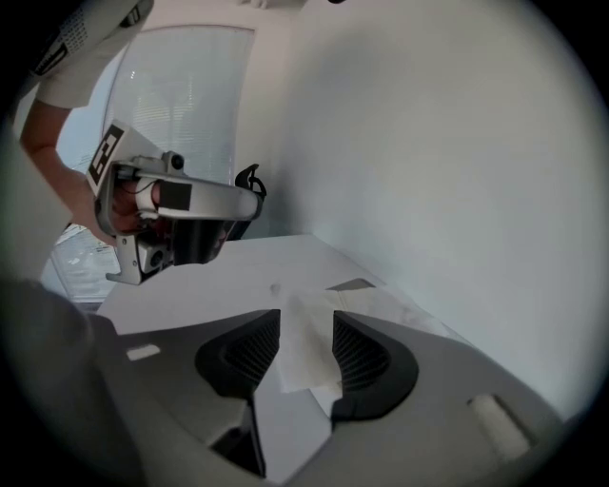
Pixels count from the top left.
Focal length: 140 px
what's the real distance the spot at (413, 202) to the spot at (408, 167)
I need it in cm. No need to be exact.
Approximately 7 cm.
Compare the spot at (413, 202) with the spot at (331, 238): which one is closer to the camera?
It looks like the spot at (413, 202) is nearer.
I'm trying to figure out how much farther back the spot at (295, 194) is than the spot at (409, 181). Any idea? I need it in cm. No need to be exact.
My estimate is 43 cm.
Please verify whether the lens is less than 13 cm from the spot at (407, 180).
nope
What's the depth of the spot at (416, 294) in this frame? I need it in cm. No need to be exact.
The camera is 26 cm from the spot at (416, 294).
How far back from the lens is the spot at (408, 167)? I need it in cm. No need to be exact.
Around 24 cm.
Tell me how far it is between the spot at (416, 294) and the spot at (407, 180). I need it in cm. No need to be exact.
About 25 cm apart.
